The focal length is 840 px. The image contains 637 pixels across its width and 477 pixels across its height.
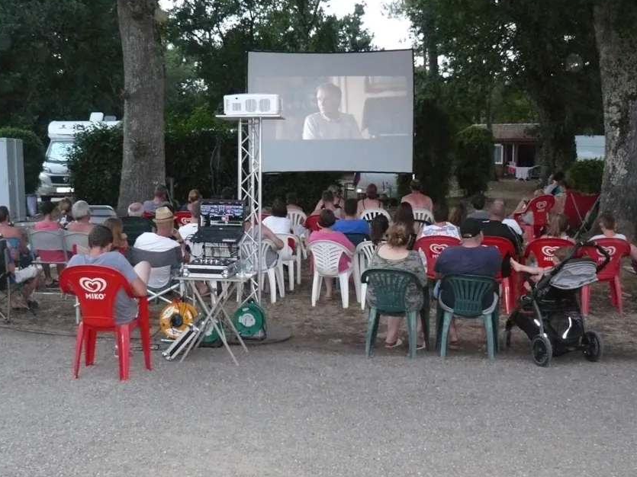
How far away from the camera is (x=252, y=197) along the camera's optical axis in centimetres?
705

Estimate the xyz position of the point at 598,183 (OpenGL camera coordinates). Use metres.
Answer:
(7.11, 1.40, -21.29)

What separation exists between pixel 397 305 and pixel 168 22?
84.0ft

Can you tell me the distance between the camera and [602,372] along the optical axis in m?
6.00

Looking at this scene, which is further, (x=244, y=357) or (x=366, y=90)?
(x=366, y=90)

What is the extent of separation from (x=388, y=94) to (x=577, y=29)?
17.0 ft

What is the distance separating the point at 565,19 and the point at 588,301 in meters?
8.82

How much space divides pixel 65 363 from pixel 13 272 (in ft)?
6.03

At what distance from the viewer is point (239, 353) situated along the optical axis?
662cm

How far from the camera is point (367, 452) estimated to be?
4.41 metres

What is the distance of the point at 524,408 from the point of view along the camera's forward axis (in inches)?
203

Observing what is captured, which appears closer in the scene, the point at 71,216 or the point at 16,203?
the point at 71,216

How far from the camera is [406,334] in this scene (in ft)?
24.1

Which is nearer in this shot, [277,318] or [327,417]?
[327,417]

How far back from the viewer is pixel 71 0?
27.6m

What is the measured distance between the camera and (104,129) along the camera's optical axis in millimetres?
17274

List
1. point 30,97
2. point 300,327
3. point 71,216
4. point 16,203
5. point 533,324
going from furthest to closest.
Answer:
point 30,97 → point 16,203 → point 71,216 → point 300,327 → point 533,324

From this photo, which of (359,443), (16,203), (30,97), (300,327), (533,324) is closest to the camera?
(359,443)

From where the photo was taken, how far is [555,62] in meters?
20.4

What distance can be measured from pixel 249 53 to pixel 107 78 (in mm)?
15223

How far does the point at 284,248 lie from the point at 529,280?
304cm

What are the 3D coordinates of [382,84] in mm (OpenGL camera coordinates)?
(1190, 2854, -15591)

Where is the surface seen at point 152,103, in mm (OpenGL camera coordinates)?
(-2551, 2077, -12898)
